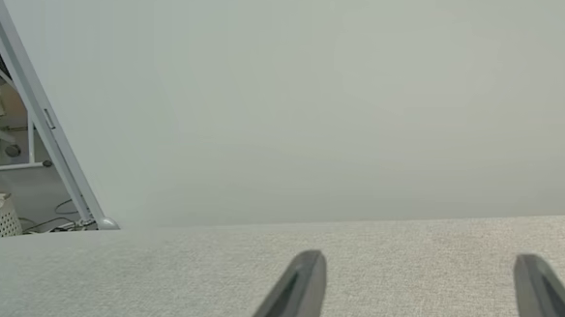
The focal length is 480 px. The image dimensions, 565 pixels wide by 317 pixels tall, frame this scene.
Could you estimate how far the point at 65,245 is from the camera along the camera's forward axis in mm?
603

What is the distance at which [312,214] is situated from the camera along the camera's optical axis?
0.772 metres

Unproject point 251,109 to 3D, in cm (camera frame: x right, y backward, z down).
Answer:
(-4.2, -74.7, -7.0)

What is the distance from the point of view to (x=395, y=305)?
328 mm

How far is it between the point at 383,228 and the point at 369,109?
9.40 inches

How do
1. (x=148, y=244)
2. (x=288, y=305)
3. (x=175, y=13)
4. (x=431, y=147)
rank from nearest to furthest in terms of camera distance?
(x=288, y=305) → (x=148, y=244) → (x=431, y=147) → (x=175, y=13)

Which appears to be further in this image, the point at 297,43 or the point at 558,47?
the point at 297,43

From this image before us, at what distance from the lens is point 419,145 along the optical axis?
2.109ft

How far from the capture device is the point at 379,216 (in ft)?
2.342

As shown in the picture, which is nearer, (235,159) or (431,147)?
(431,147)

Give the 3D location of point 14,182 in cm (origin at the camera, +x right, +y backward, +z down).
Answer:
(-119.5, -249.3, 12.3)

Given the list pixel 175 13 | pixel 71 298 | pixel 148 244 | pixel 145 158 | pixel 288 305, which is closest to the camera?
pixel 288 305

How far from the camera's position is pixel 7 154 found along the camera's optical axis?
2.572m

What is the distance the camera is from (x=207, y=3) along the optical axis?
2.326 feet

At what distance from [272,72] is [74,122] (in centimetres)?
40.4

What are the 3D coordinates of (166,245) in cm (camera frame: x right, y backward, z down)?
(-11.7, -52.9, 9.2)

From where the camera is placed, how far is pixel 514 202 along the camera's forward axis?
606mm

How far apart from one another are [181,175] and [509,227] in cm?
59.3

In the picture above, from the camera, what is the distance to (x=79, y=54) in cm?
85.3

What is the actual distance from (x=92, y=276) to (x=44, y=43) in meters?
0.513

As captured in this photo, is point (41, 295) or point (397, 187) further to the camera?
point (397, 187)

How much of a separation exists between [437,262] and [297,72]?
0.389 meters

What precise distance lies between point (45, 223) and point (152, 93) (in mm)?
1266
